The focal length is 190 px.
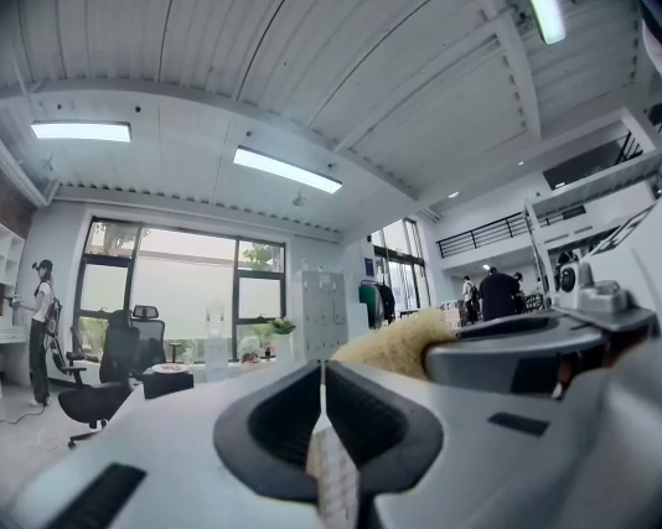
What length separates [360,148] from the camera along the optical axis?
1.941 m

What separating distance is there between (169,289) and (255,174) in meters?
2.203

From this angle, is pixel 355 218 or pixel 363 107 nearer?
pixel 363 107

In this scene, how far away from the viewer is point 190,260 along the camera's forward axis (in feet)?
8.558

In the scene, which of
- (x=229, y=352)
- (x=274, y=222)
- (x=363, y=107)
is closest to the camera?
(x=363, y=107)

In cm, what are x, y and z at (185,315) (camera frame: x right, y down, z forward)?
(-227.6, 79.3, 238.0)

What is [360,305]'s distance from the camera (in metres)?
3.482

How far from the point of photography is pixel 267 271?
3.370 meters

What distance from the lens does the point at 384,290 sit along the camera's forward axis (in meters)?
4.212

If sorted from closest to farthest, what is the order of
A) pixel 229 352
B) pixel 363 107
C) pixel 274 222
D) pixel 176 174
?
pixel 363 107
pixel 176 174
pixel 229 352
pixel 274 222

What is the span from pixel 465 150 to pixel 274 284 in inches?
145.15

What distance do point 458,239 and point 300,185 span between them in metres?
6.887

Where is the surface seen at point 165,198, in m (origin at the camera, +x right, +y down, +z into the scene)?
(-2.508, -1.028, 2.161)

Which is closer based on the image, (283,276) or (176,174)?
(176,174)

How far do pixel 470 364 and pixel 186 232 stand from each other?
11.965ft

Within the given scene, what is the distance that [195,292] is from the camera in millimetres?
2554

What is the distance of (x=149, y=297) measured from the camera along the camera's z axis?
2073 mm

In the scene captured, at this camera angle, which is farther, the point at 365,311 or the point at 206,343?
the point at 365,311

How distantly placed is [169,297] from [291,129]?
289.5cm

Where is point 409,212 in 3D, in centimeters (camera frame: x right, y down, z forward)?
(128.3, -85.0, 286.3)

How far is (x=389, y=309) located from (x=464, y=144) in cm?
344.0

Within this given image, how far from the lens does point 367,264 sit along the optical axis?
182.94 inches

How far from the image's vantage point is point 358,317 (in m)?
3.364
